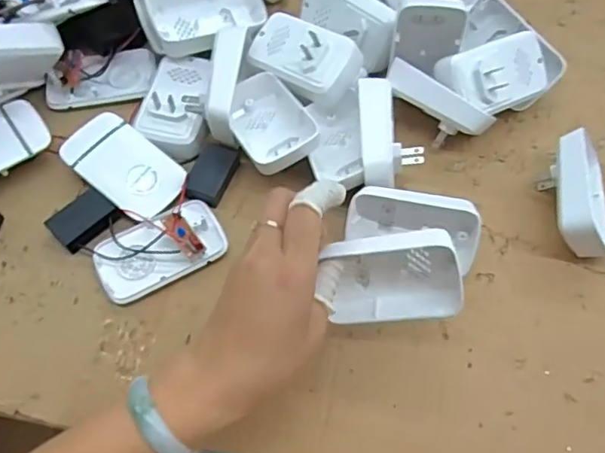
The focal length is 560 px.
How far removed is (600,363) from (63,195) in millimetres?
435

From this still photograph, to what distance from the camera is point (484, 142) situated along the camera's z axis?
1.623 ft

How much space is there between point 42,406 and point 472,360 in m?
0.305

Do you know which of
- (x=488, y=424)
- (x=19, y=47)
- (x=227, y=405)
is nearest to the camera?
(x=227, y=405)

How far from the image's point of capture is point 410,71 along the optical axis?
0.467m

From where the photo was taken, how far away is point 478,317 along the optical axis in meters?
0.421

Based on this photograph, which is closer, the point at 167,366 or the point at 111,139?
the point at 167,366

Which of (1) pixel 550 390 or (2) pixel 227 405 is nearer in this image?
(2) pixel 227 405

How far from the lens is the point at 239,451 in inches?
14.98

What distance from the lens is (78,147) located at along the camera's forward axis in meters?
0.468

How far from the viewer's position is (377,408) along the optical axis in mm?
397

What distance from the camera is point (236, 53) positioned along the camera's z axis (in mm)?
463

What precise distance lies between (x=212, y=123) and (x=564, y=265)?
0.299 m

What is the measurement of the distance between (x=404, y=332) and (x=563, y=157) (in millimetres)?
184

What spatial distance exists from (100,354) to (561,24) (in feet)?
1.709

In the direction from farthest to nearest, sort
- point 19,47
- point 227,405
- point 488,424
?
point 19,47 → point 488,424 → point 227,405

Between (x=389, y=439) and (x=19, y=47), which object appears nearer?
(x=389, y=439)

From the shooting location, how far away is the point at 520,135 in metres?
0.497

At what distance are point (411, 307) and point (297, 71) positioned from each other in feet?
0.721

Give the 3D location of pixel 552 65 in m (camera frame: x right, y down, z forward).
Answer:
(0.213, -0.137, 0.474)

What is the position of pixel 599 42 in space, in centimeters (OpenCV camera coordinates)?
(29.1, -18.1, 54.6)

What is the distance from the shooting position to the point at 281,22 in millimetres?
495

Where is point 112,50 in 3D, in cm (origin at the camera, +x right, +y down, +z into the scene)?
(-17.0, -15.8, 51.8)
